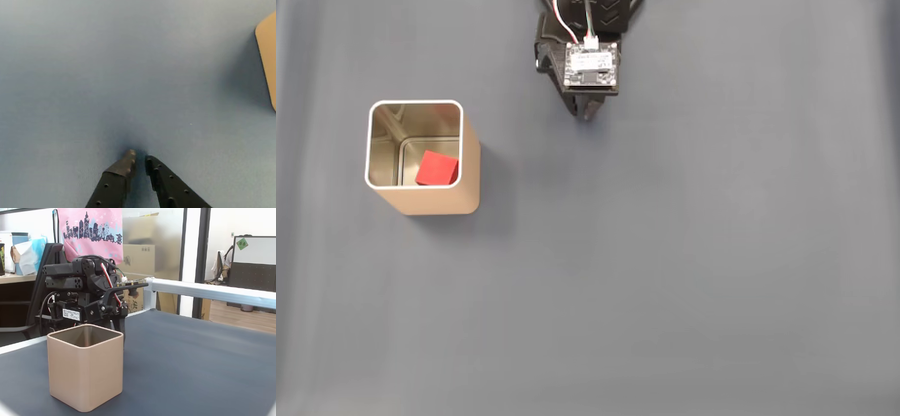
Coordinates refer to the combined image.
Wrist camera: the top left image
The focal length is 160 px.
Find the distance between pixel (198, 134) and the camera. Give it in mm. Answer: 139 mm.
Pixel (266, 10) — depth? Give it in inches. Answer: 5.8 in.
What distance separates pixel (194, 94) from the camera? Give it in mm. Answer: 139 mm.
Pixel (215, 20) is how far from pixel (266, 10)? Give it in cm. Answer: 4.4 cm.
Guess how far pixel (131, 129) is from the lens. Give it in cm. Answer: 13.2 cm.
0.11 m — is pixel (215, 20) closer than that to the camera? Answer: No.
